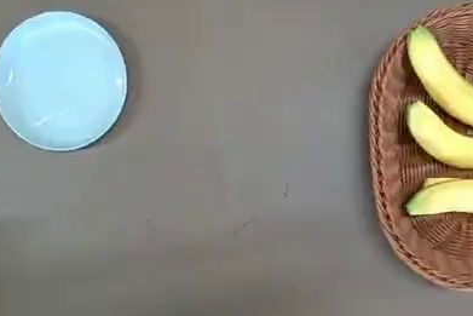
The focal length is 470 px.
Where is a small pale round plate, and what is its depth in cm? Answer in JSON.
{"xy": [61, 70], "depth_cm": 64.2}
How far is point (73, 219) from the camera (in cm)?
65.3
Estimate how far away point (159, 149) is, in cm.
64.5
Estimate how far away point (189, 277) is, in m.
0.649
